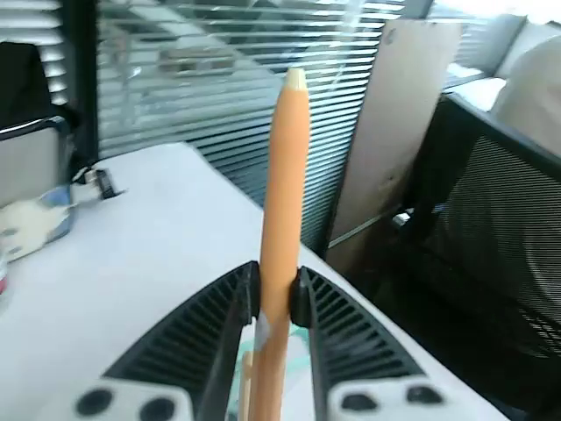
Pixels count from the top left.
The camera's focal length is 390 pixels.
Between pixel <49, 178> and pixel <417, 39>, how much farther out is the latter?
55.0 cm
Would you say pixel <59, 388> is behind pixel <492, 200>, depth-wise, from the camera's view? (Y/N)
N
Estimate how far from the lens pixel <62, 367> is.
39.4 cm
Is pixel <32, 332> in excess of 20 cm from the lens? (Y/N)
Y
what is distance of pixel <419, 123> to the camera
116.7 cm
